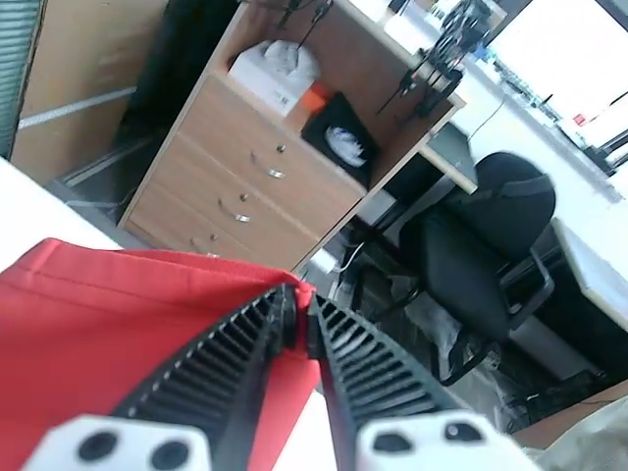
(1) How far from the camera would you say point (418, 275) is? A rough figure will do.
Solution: 164 cm
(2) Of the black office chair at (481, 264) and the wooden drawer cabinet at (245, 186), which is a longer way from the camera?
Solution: The black office chair
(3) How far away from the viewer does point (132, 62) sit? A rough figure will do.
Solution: 140 cm
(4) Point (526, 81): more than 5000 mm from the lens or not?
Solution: No
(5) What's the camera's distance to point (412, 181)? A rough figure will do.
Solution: 187 cm
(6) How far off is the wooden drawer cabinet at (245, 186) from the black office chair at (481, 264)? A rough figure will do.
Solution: 117 cm
